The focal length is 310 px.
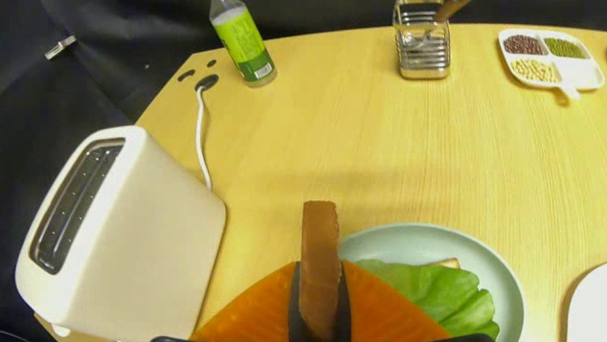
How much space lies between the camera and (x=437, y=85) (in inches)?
15.92

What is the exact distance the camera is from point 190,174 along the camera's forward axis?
0.298m

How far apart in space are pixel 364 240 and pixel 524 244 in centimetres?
15.3

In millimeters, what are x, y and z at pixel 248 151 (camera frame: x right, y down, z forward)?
(-76, -29, 429)

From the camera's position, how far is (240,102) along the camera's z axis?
52.0 cm

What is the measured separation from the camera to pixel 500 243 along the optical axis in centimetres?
24.1

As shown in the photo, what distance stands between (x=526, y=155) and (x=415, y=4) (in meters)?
0.297

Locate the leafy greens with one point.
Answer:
[445,290]

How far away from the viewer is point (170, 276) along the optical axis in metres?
0.249

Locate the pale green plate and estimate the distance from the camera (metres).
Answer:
(469, 252), 0.236 metres

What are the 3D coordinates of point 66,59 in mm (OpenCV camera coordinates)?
(-685, -334, 647)

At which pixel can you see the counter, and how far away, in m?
(431, 149), 0.337 m

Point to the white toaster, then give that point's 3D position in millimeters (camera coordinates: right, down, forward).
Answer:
(124, 235), at (-137, 59, 208)

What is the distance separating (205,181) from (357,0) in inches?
18.98

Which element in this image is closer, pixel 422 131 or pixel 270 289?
pixel 270 289

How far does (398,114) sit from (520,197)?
7.86 inches

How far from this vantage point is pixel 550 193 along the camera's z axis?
0.248 m

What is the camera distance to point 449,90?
1.279ft

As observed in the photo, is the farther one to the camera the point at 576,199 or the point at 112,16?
the point at 112,16

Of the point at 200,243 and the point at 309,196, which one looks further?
the point at 309,196

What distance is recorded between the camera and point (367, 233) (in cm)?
26.3
